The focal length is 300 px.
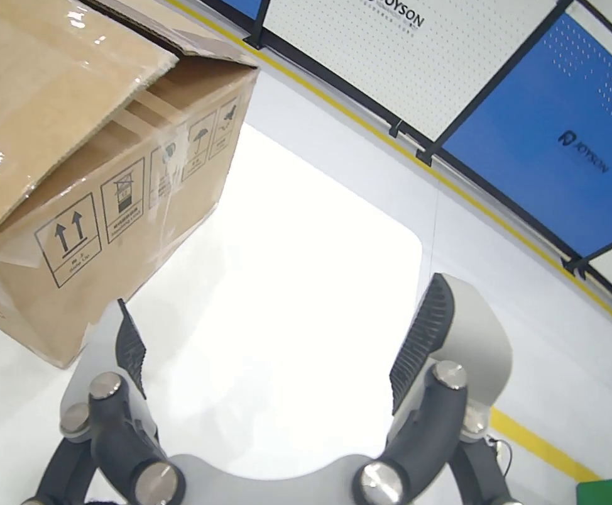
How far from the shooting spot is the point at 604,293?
2.462 m

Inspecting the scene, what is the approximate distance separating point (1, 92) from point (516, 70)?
239.8 centimetres

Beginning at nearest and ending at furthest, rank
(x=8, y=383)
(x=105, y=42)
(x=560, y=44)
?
(x=105, y=42), (x=8, y=383), (x=560, y=44)

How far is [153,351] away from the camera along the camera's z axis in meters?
0.242

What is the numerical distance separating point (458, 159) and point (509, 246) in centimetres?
72.3

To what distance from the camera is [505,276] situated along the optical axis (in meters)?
1.937

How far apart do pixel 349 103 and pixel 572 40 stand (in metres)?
1.335

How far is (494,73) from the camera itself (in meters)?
1.866

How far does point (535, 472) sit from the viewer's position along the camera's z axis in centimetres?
114.4

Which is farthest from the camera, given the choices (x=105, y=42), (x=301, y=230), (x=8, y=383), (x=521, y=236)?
(x=521, y=236)

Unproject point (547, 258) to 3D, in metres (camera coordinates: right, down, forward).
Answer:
(1.873, 0.063, 2.421)

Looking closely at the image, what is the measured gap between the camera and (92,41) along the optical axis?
0.133 m

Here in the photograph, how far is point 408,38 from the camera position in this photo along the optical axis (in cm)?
190.0

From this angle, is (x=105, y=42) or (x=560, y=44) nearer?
(x=105, y=42)

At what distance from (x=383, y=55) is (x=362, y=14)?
0.894 ft

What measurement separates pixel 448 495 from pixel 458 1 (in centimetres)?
234.1

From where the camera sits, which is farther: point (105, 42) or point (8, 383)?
point (8, 383)

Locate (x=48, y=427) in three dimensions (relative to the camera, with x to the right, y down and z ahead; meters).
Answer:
(-0.183, 0.125, 0.187)

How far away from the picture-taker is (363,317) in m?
0.362

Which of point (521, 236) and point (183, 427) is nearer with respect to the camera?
point (183, 427)

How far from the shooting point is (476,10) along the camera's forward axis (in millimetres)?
1704

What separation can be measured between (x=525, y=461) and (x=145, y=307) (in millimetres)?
1546

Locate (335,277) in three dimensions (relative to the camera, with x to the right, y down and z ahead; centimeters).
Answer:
(3.2, 3.5, 37.6)
